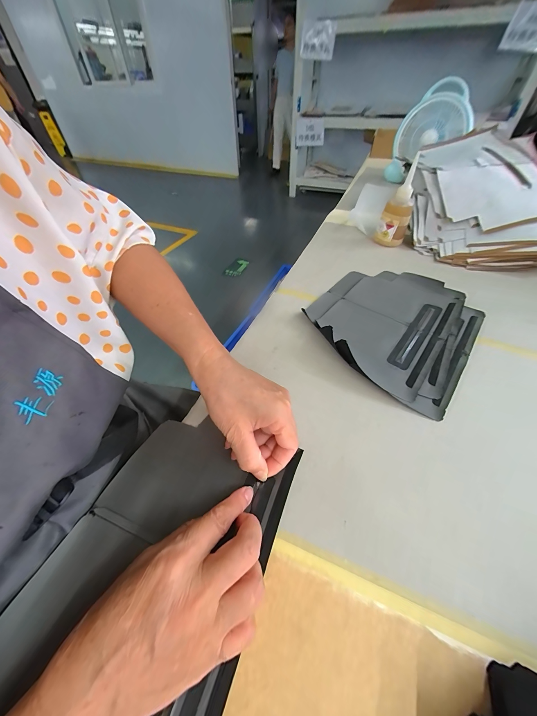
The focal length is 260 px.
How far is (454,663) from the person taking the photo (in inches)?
7.00

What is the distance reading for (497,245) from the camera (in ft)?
1.74

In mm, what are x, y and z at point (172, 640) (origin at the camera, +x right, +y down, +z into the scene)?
(-56, 165, 150)

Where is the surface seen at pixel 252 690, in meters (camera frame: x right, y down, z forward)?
(-0.011, 0.220, 0.169)

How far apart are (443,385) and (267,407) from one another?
0.25m

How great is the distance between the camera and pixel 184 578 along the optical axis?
0.16 meters

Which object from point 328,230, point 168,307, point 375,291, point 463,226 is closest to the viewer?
point 168,307

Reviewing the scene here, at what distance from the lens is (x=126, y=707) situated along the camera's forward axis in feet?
0.46

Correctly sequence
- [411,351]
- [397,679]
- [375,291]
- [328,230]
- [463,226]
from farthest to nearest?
[328,230] → [463,226] → [375,291] → [411,351] → [397,679]

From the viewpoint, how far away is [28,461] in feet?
0.53

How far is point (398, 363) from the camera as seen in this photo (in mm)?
358

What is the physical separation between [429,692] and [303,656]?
8.2 centimetres

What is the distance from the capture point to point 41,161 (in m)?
0.20

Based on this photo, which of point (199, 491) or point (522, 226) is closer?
point (199, 491)

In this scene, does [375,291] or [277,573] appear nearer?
[277,573]

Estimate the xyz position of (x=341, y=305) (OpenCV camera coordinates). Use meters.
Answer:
(0.128, -0.093, 0.452)

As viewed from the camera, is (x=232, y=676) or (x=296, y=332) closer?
(x=232, y=676)

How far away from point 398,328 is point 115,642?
449 millimetres

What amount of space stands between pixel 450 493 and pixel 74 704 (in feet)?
1.03

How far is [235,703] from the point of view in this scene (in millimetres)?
166

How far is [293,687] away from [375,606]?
0.250 feet

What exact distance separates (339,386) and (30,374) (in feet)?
0.98

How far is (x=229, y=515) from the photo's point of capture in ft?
0.69
